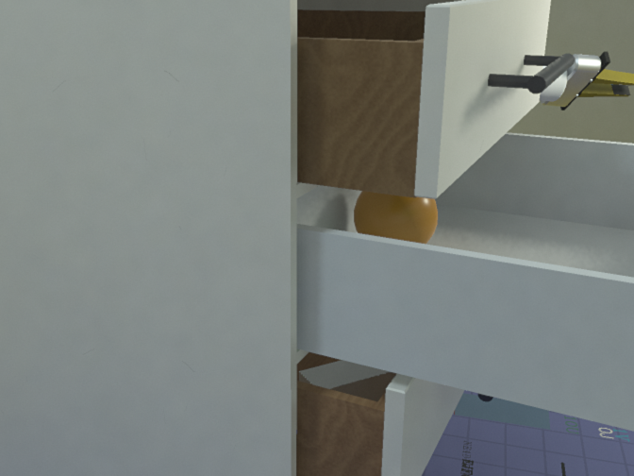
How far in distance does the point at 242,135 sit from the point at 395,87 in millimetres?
90

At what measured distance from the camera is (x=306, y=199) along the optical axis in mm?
536

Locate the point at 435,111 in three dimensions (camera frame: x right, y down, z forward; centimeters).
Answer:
(6.0, -6.4, 36.5)

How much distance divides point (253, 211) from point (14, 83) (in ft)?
0.63

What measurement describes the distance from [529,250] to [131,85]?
36.0 centimetres

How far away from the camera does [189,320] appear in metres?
0.46

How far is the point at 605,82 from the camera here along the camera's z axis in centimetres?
94.9

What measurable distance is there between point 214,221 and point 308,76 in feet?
0.34

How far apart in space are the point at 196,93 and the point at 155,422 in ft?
0.79

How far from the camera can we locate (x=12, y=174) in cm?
49.1

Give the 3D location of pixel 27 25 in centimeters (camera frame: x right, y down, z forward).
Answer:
(-18.3, -13.5, 44.4)

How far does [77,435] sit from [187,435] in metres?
0.11

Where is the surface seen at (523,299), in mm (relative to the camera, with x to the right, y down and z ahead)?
(108, 32, 379)

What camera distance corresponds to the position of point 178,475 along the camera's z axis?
20.20 inches

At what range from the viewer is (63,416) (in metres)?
0.55

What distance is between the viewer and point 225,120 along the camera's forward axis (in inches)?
15.92

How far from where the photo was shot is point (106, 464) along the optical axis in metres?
0.55

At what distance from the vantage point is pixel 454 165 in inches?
15.91
